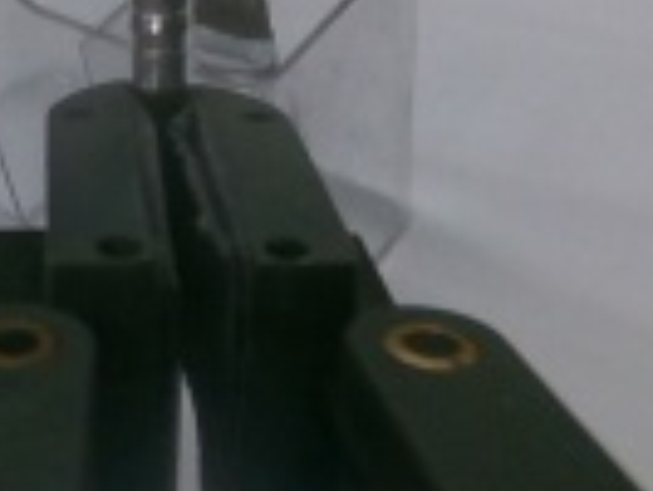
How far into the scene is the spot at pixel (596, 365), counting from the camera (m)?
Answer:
0.249 m
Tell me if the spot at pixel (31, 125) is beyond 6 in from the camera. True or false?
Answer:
True
